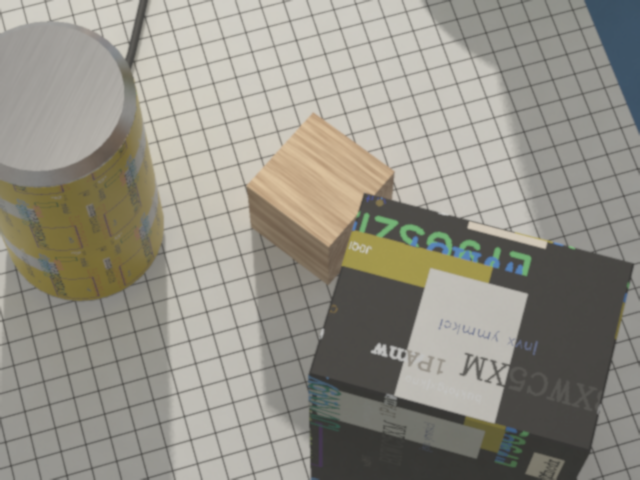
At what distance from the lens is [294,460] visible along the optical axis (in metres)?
0.68

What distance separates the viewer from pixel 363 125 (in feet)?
2.40

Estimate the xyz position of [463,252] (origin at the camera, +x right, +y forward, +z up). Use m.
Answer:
(0.046, 0.541, -0.004)

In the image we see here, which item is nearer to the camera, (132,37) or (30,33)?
(30,33)

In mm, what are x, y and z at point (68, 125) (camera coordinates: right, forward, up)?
(-88, 597, 40)

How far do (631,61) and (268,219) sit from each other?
18.1 centimetres

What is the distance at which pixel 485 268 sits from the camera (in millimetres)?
539

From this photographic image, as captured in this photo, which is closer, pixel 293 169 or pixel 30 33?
pixel 30 33

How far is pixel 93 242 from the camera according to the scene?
645 mm

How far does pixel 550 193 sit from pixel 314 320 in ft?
0.38

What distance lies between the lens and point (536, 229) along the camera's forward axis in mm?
714

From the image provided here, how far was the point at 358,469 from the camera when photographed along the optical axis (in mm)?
610

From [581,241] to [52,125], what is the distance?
23.7cm

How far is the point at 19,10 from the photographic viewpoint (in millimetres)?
755

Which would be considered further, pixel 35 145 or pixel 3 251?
pixel 3 251

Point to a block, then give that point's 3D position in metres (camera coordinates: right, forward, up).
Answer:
(315,195), at (-0.002, 0.674, 0.018)

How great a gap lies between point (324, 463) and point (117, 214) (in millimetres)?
121

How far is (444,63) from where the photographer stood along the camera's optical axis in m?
0.74

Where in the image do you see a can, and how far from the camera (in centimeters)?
(74,164), 59.2 centimeters
